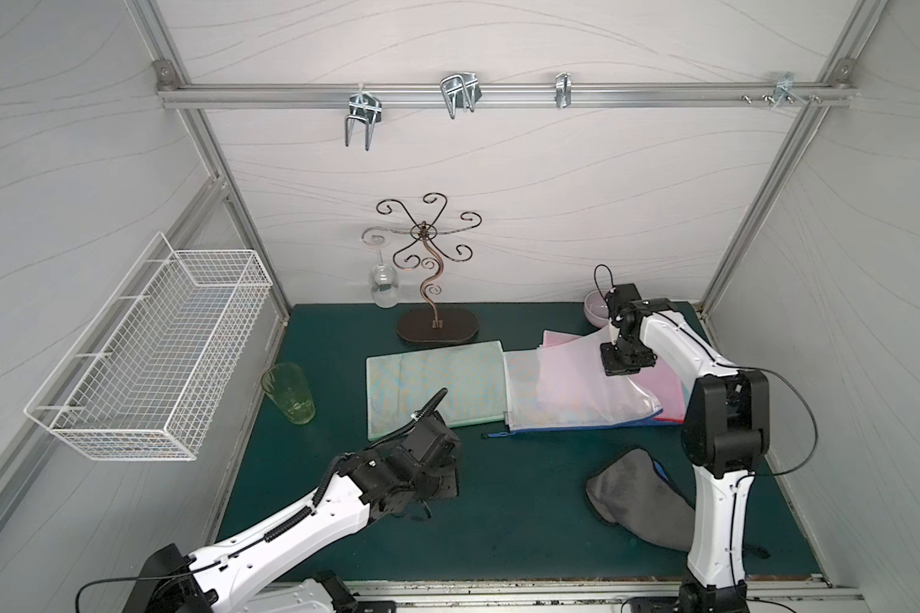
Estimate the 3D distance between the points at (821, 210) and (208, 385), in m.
1.14
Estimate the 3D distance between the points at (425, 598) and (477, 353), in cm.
56.1
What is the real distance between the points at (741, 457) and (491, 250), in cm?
76.0
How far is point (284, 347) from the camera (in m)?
1.16
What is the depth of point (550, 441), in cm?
100.0
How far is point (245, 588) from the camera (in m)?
0.43
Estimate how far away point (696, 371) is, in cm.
61.4
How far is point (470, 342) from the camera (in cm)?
115.1
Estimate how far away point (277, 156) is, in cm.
93.6
